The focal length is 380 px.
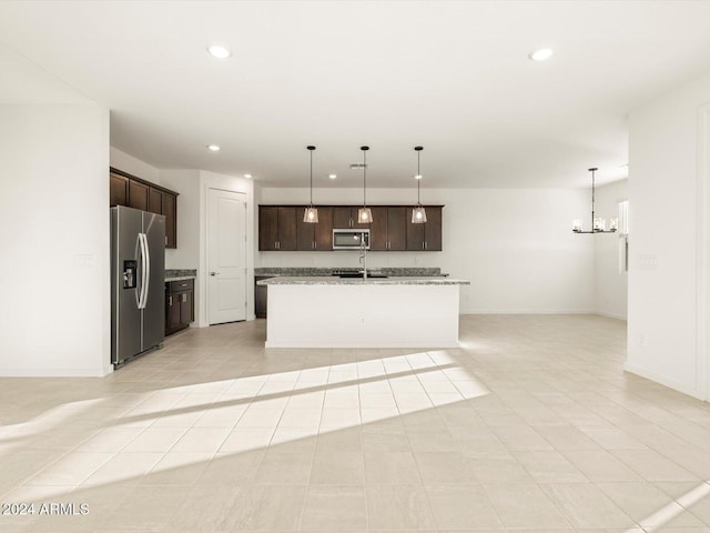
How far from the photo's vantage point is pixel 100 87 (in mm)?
3398

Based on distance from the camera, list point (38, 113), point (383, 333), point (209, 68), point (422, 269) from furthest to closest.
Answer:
point (422, 269)
point (383, 333)
point (38, 113)
point (209, 68)

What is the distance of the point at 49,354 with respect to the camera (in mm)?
3781

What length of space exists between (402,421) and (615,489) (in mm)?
1280

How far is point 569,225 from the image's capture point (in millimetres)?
8148

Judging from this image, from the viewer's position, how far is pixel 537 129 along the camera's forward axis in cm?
449

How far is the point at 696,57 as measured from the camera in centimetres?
290

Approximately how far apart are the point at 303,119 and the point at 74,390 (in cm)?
340

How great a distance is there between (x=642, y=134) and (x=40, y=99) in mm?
5896

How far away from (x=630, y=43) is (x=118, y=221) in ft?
15.8

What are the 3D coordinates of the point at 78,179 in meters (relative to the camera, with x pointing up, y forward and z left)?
(0.86, 3.78, 2.74)

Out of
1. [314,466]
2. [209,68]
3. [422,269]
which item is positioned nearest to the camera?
[314,466]

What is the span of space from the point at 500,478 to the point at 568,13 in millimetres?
2770

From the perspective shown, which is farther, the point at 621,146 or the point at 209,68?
the point at 621,146

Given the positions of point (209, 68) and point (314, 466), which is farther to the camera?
point (209, 68)

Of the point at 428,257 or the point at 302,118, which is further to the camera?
the point at 428,257

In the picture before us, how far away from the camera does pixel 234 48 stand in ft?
9.07

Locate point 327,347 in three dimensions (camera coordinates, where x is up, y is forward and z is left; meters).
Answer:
(-1.07, 5.10, 0.36)

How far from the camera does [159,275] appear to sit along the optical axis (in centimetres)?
488

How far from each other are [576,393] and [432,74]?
2990 millimetres

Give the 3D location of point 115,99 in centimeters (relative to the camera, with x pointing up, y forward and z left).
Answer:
(159, 364, 228)

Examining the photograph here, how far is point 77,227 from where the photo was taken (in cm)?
377

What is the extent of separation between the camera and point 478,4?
7.52 feet
